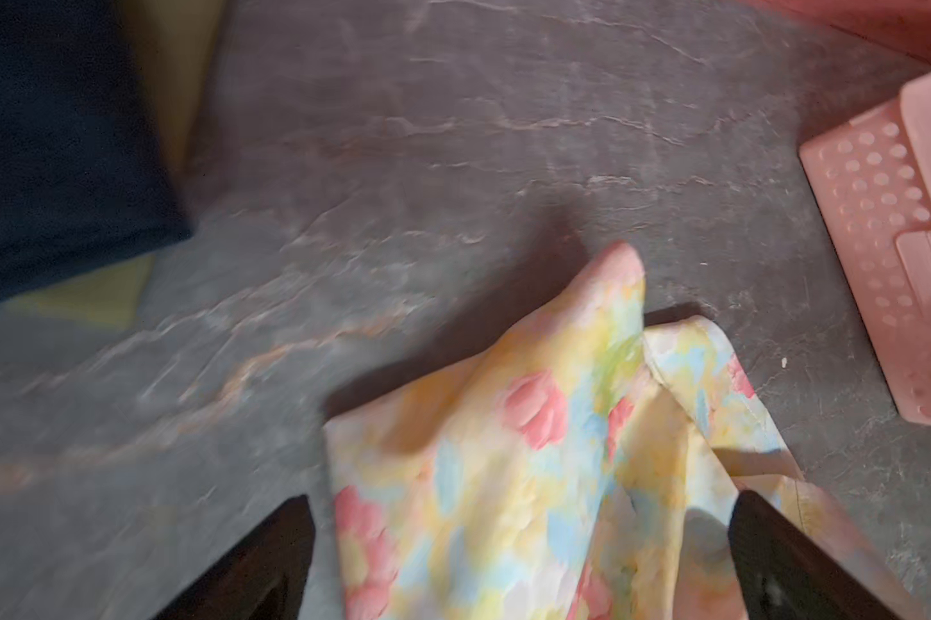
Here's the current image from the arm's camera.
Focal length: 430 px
The distance separating the cloth at (540, 481) from the fingertips is 9.6 centimeters.
